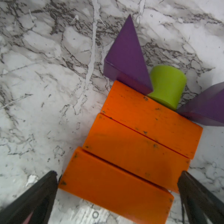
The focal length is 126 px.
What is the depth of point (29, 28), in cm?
11.1
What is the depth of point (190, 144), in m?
0.11
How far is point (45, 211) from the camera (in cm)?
8.3
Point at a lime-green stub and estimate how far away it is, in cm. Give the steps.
Pixel: (167, 85)
Edges: (158, 102), (172, 66)
Size in pixels = sqrt((172 - 158)^2 + (102 - 66)^2) = 39 px
Physical size: about 3.2 cm
Depth = focal length * physical size / size in pixels = 126 * 3.2 / 39 = 10.3 cm
